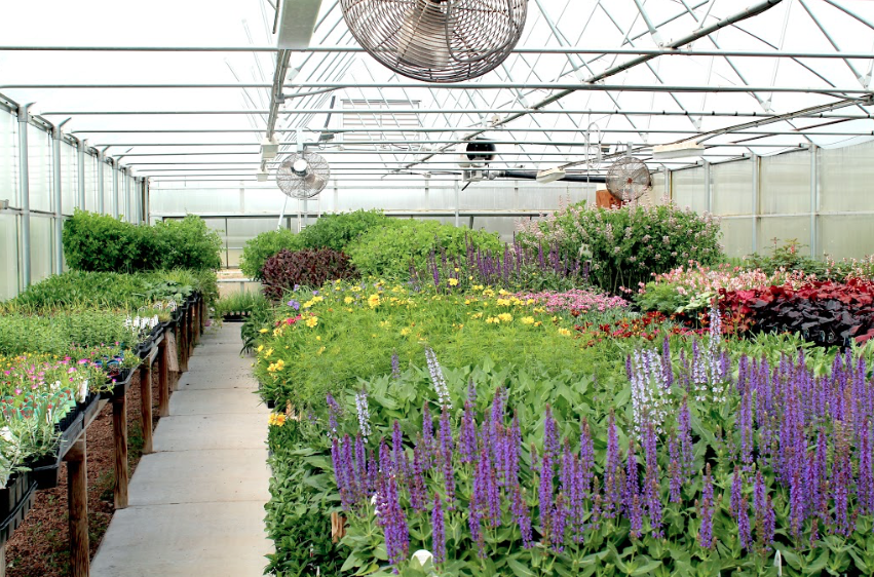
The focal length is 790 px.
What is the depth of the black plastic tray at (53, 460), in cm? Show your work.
Opposite edges: (79, 414), (42, 489)
Real span ~ 29.1 cm
Span in pixels = sqrt((79 - 42)**2 + (489 - 414)**2) = 84 px
Distance from the camera = focal length * real span / span in pixels = 790 * 29.1 / 84 = 273.7 cm
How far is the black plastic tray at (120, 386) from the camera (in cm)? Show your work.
Opposite edges: (131, 368), (108, 399)
Real span ~ 20.8 cm
Span in pixels = sqrt((131 - 108)**2 + (399 - 368)**2) = 39 px
Distance from the camera = focal length * real span / span in pixels = 790 * 20.8 / 39 = 421.3 cm
